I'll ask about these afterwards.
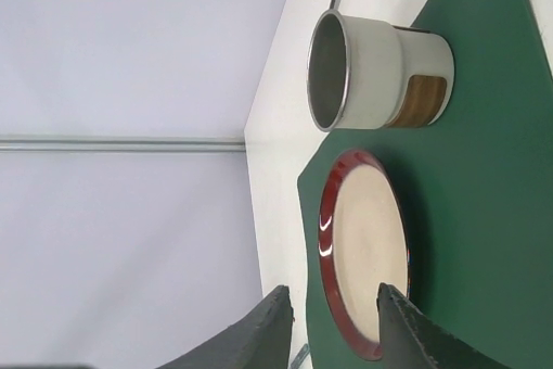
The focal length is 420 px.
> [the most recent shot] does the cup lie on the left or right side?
right
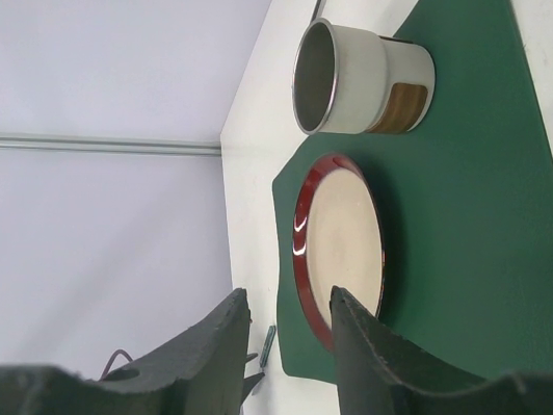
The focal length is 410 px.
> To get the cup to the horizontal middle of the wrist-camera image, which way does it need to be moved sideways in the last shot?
left
